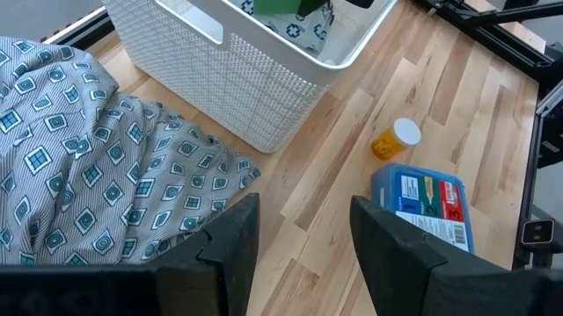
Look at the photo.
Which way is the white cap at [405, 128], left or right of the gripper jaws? Right.
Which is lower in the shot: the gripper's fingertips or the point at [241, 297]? The point at [241, 297].
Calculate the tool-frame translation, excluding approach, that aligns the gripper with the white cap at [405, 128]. Right 16.8cm, down 4.3cm.
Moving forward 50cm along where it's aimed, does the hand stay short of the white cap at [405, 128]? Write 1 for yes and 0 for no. 0
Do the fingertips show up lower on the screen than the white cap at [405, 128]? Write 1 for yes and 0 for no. 1.
